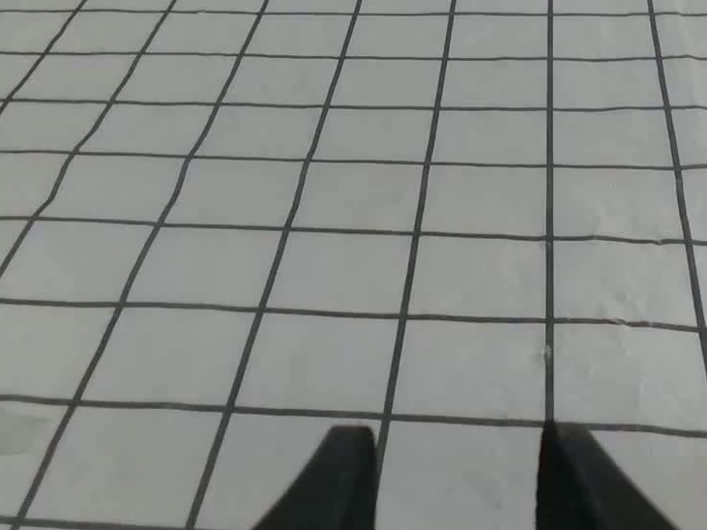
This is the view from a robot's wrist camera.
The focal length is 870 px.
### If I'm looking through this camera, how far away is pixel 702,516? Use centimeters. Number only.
22.3

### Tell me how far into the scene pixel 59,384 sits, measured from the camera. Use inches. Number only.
10.8

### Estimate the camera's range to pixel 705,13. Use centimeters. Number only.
39.7

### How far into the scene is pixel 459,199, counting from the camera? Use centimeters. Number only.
31.9

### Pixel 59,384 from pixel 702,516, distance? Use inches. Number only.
7.5

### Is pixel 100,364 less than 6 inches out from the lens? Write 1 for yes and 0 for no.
0

